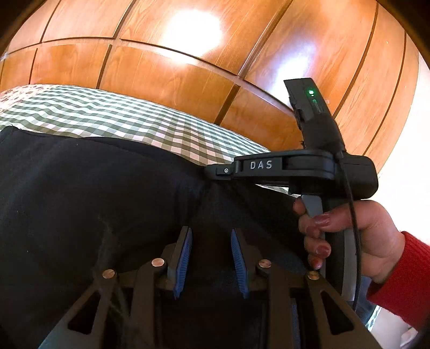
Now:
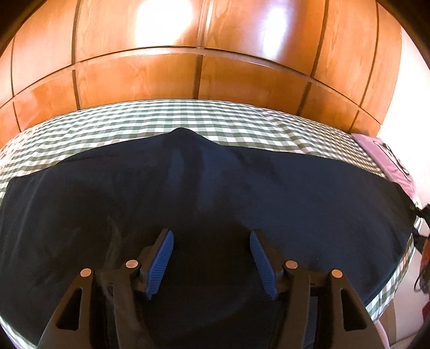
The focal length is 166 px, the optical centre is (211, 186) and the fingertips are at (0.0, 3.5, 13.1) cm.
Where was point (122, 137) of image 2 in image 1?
[155, 139]
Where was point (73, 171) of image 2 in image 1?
[100, 155]
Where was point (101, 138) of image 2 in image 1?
[129, 129]
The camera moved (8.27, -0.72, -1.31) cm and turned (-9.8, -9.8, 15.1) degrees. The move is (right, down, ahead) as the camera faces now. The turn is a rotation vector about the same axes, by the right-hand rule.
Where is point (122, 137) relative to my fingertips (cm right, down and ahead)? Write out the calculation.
Same point in image 1: (155, 139)
Lens distortion: too large to triangulate
Depth by eye ~ 23.6 cm
Right of the camera ~ -14.7 cm
Down from the camera ~ -8.0 cm
Offset = (right, down, depth) - fingertips = (-14.7, -8.0, 23.6) - (0.0, 3.5, 13.1) = (-14.7, -11.5, 10.5) cm
Between the fingers? no
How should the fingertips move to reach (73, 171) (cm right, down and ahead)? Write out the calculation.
Same point in image 1: (100, 155)
Lens distortion: too large to triangulate
Depth by eye ~ 13.8 cm
Right of the camera ~ -15.5 cm
Down from the camera ~ -1.7 cm
Offset = (right, down, depth) - fingertips = (-15.5, -1.7, 13.8) - (0.0, 3.5, 13.1) = (-15.5, -5.2, 0.7) cm
Between the fingers? no
